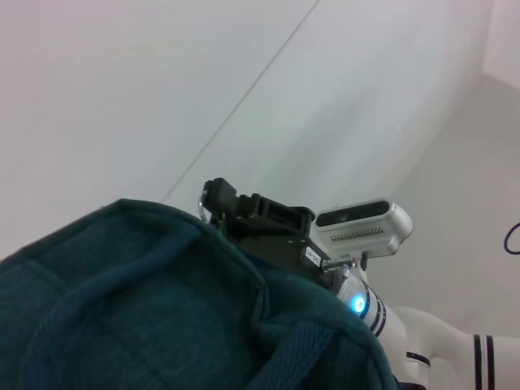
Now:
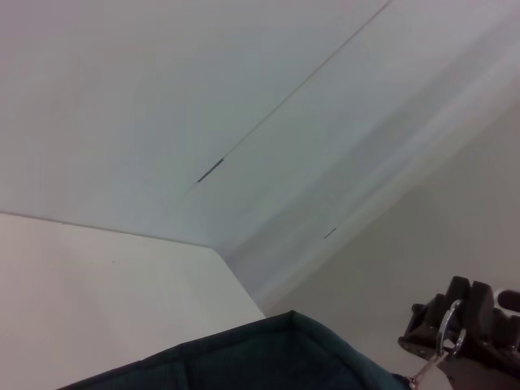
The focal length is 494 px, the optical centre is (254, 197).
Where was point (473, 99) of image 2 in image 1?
[366, 162]
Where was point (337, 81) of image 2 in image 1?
[233, 146]
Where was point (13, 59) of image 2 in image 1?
out of view
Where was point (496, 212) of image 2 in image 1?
[421, 261]
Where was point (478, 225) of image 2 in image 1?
[409, 276]
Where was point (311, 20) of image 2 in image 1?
[196, 98]
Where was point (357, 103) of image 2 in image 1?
[257, 165]
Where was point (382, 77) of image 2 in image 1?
[271, 142]
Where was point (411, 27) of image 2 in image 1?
[281, 100]
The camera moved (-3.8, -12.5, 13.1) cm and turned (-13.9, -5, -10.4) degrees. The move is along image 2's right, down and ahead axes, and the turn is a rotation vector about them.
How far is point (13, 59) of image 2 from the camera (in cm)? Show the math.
Match in image 1: out of view, so can't triangulate
Depth ≈ 32.1 cm
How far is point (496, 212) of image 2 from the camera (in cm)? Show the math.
Match in image 1: (421, 261)
Lens distortion: small
Corrected for the turn = (421, 261) rotated by (13.9, 5, 10.4) degrees = (465, 175)
Disparity in y = 175 − 212 = -37 px
Pixels from centre = 175 − 197 = -22 px
Depth = (focal length × move down − pixels from centre × move ahead) / disparity = (494 × (-12.5) − (-22) × 13.1) / (-37) = (-6175 − (-288.2)) / (-37) = -5886.8 / (-37) = 159.1 cm
